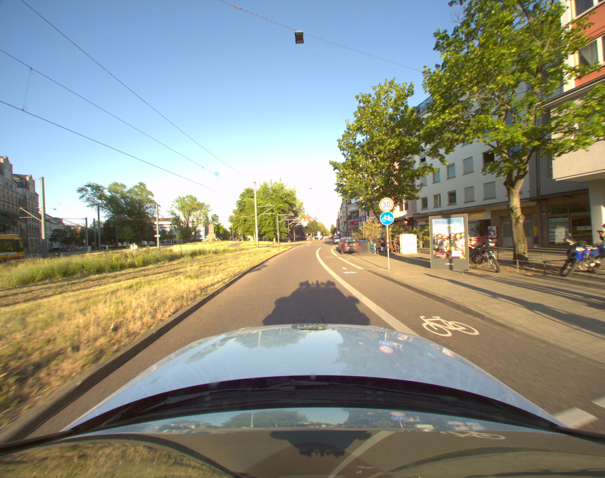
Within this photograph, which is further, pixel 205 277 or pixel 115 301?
pixel 205 277

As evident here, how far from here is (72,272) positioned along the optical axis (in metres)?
10.7

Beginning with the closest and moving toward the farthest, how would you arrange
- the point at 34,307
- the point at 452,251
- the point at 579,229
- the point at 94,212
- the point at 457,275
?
1. the point at 34,307
2. the point at 457,275
3. the point at 452,251
4. the point at 579,229
5. the point at 94,212

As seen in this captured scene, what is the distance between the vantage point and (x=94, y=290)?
6.58 metres

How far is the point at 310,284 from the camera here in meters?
7.57

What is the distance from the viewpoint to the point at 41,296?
21.8 ft

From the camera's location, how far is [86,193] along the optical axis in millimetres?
61020

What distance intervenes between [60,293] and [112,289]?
1.77 meters

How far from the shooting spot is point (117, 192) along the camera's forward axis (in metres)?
64.8

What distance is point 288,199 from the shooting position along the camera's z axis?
54.9 metres

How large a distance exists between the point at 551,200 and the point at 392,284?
1912 cm

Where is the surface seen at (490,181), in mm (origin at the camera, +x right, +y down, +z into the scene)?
(17317, -5210, 21364)

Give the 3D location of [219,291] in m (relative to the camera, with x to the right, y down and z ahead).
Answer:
(-2.51, 1.54, 6.55)

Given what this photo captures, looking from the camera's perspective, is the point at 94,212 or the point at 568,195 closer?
the point at 568,195

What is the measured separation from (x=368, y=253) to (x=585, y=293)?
1378 centimetres

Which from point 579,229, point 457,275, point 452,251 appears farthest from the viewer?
point 579,229

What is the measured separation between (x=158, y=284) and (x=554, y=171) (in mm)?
18813

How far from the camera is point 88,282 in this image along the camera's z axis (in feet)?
28.0

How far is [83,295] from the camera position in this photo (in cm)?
586

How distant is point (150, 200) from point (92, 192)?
14235 mm

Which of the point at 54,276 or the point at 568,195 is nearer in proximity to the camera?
the point at 54,276

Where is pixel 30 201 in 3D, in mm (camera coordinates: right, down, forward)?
(-88653, -11626, 72681)

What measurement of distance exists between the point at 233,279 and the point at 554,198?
23441 millimetres
